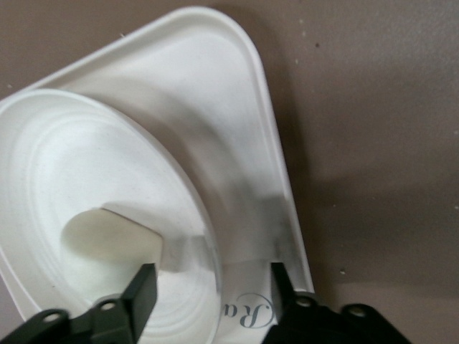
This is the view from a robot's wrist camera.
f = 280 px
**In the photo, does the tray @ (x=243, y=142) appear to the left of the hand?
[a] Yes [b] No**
b

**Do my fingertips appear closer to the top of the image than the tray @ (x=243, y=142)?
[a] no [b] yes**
a

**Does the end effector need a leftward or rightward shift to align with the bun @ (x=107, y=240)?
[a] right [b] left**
b

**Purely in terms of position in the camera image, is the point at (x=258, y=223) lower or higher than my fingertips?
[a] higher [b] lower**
a

